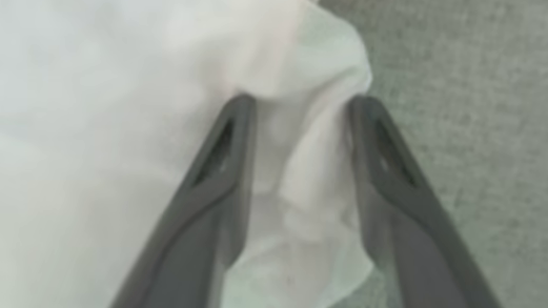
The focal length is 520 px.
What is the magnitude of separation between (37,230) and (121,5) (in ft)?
0.16

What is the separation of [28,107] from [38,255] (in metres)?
0.03

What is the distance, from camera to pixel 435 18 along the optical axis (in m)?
0.10

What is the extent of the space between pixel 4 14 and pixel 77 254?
0.05 metres

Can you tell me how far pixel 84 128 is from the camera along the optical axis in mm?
101

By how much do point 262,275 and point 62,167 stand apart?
0.151 ft

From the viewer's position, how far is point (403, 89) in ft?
0.36

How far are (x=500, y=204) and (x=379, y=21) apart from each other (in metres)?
0.05

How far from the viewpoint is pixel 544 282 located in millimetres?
123

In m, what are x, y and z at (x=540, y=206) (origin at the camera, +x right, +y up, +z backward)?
(0.062, -0.012, -0.118)

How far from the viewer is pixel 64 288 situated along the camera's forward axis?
109 millimetres

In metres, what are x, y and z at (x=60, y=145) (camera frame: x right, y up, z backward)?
(-0.042, 0.002, -0.102)

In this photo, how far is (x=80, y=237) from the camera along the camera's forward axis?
0.349ft

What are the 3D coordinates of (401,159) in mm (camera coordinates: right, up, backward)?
(20, -1, -81)

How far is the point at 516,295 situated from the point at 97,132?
0.10 m

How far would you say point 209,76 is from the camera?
9.8 cm

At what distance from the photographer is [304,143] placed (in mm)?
100

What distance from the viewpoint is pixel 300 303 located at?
115mm
